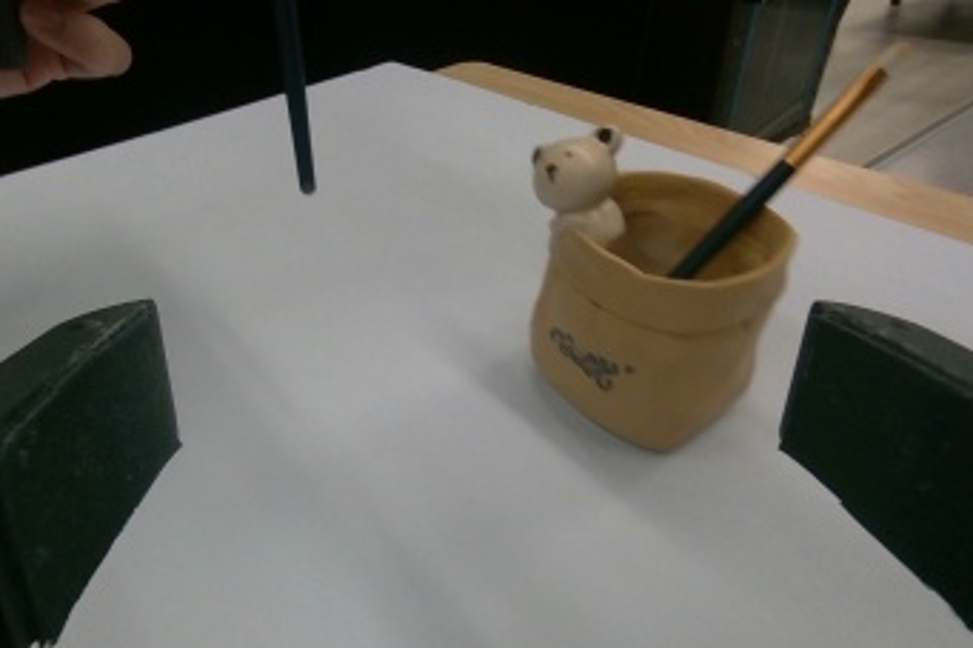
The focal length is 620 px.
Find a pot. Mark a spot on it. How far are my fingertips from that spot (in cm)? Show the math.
Where the fingertips would meet: pixel (492, 378), depth ≈ 11.2 cm
Pot: pixel (654, 324), depth ≈ 19.1 cm
Forward = object depth − fingertip depth = 19.1 − 11.2 = 7.9 cm
Right of the fingertips ≈ 5.6 cm
Down from the fingertips ≈ -1.2 cm
Straight-line distance = √(forward² + right² + down²) = √(7.9² + 5.6² + (-1.2)²) = 9.8 cm
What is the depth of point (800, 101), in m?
1.900
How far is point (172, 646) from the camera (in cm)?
18.7
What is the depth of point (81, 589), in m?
0.069
